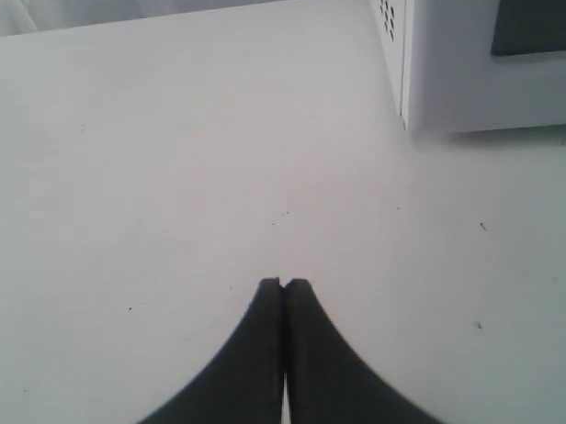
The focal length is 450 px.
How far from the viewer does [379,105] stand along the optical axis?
1.399ft

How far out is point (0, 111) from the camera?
1.686ft

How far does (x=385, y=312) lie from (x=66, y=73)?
0.514 m

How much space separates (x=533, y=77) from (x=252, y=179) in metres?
0.213

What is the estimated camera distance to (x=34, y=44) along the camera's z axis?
2.195 ft

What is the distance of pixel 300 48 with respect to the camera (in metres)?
0.544

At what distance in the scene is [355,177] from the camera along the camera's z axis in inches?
13.84

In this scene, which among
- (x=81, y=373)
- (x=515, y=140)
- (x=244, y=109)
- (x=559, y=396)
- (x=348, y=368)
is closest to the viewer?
(x=348, y=368)

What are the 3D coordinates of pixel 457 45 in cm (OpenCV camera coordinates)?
(11.0, -10.5, 28.5)

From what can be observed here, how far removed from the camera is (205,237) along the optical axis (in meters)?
0.323

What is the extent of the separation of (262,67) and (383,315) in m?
0.352

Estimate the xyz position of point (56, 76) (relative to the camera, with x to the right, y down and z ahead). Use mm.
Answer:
(-288, -172, 569)

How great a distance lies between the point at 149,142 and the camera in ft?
1.393

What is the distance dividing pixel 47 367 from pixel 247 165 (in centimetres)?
20.2

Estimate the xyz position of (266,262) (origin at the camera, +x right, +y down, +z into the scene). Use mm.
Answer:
(-11, 33, 298)

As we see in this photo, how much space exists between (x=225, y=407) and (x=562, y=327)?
0.774 feet

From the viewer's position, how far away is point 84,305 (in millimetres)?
291

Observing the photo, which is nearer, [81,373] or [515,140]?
[81,373]

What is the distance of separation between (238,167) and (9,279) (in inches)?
7.25

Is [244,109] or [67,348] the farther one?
[244,109]

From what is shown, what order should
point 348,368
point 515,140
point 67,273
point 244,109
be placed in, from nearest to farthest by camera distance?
point 348,368, point 67,273, point 515,140, point 244,109

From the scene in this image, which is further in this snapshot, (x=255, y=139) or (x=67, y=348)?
(x=255, y=139)

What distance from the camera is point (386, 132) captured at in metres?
0.391
